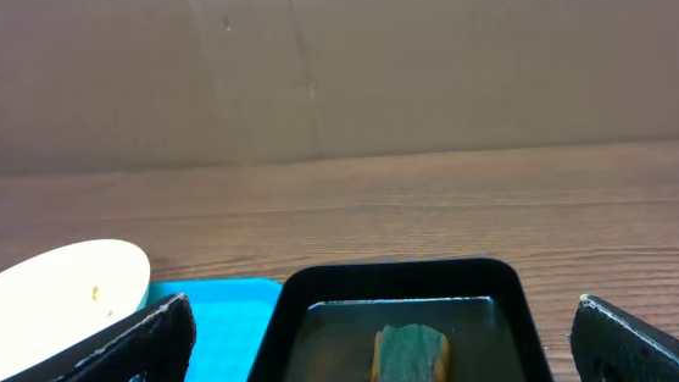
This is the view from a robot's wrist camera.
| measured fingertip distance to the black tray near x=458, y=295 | 262 mm. |
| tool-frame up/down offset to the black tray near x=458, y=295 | Down by 167 mm. |
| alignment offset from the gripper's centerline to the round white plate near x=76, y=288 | Left by 301 mm, down by 194 mm. |
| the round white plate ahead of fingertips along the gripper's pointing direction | 228 mm. |
